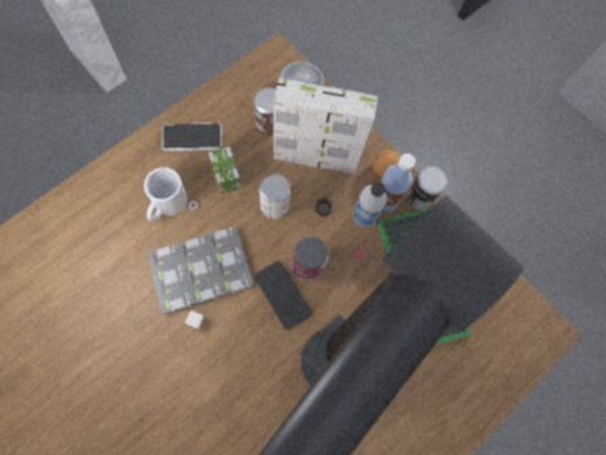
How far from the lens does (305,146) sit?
1242mm

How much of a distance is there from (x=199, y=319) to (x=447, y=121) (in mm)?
1677

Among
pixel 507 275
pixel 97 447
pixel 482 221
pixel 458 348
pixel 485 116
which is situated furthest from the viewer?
pixel 485 116

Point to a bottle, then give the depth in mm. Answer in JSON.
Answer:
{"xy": [398, 180], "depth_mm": 1159}

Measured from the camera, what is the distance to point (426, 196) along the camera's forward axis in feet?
4.027

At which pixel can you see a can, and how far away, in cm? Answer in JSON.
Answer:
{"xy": [426, 188], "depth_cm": 120.6}

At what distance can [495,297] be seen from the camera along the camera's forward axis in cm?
57.8

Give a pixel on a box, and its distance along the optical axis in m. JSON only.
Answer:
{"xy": [225, 169], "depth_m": 1.247}

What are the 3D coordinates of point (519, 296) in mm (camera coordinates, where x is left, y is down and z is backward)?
(-496, 157, -1272)

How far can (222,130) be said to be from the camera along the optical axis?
53.42 inches

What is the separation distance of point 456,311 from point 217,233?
75.9 centimetres

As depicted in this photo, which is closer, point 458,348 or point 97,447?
point 97,447

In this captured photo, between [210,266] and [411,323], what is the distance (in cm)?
71.3

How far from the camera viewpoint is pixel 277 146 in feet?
4.163

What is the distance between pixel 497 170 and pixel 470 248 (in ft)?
6.390

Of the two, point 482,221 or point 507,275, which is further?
point 482,221

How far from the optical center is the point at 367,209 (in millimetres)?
1189

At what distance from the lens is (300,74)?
1.401m

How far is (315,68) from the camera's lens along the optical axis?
1377 millimetres

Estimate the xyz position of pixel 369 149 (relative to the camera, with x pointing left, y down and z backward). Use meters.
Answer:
(-0.166, -0.195, -1.362)
